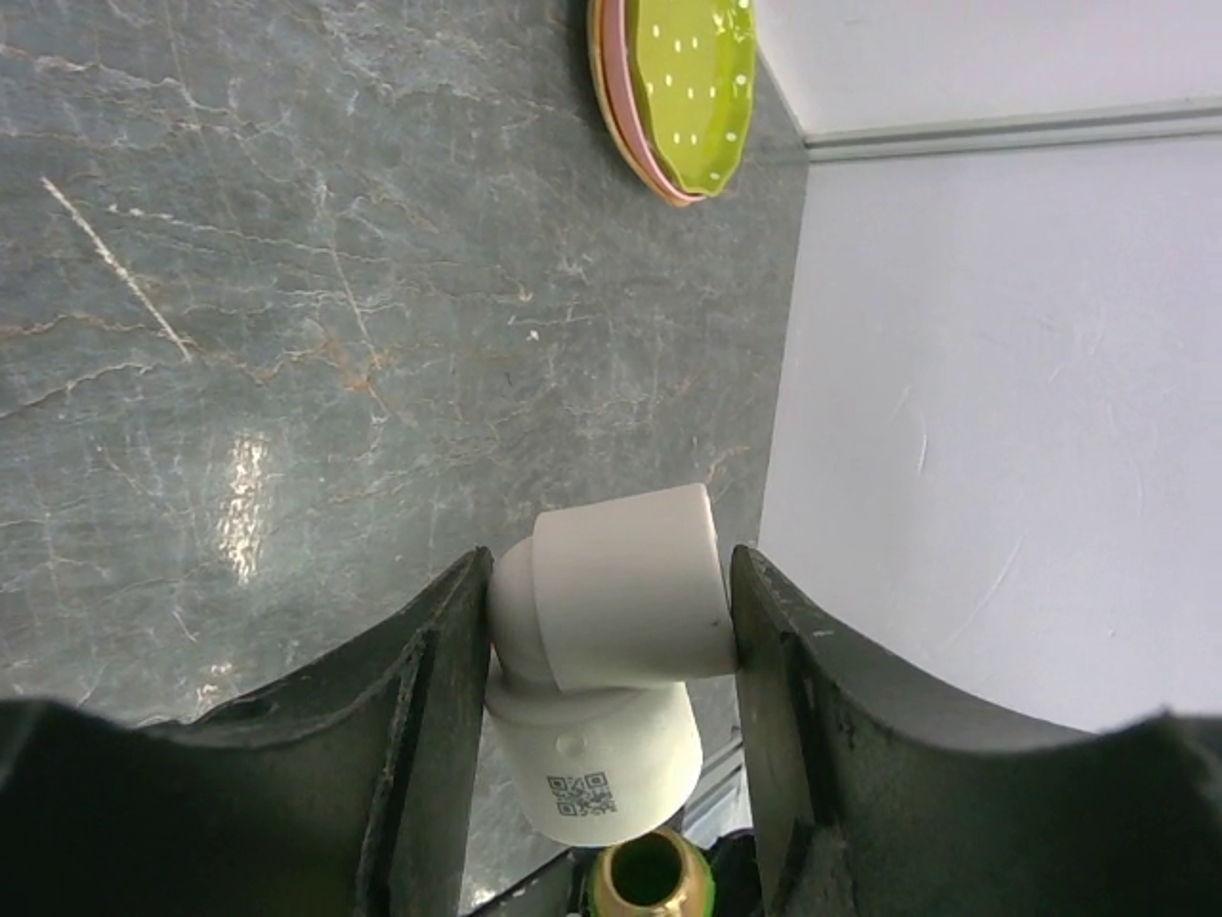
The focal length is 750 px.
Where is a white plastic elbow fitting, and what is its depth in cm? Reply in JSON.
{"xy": [608, 610], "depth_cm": 12.1}
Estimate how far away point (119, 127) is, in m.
0.235
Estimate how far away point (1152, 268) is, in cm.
76.8
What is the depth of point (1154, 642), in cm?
73.8
